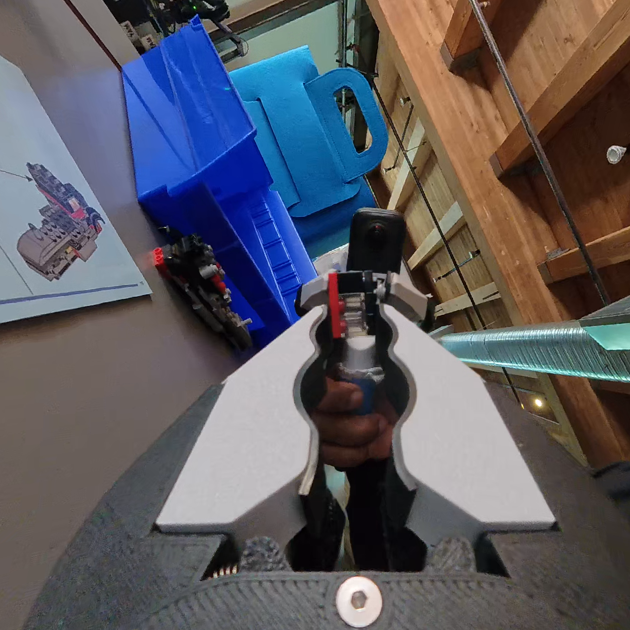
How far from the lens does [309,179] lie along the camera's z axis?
0.689m

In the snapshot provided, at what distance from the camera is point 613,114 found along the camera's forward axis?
265.6 centimetres

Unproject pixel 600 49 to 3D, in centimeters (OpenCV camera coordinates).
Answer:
(178.6, -163.5, 228.8)

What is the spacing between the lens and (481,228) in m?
3.843

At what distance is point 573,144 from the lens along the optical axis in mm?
3102

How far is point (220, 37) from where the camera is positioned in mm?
4425

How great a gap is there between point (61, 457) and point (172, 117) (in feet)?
1.048

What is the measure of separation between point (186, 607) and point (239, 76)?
0.804 meters

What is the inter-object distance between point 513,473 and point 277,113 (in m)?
0.739

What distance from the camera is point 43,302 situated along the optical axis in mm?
146

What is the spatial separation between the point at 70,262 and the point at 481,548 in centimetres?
18.7

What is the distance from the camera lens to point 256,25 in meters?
4.692

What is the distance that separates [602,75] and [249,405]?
349.5 centimetres

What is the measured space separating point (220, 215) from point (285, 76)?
515mm

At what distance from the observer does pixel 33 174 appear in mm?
185

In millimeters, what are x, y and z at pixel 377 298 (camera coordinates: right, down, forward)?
(25, -6, 140)

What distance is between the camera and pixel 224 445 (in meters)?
0.078

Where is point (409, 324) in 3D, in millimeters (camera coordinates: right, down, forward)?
(31, 3, 116)
